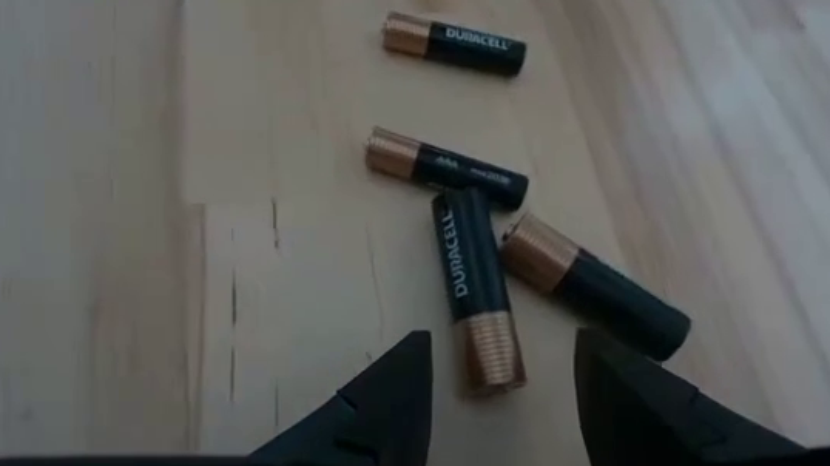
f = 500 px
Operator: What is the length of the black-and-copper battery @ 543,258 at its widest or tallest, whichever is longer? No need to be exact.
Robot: 2 inches
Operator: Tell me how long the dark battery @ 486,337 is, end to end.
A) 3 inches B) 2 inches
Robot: B)
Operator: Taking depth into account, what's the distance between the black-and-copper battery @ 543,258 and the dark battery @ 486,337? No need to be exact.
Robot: 1 inch
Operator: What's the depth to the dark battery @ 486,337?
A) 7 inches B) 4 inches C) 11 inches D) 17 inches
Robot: B)
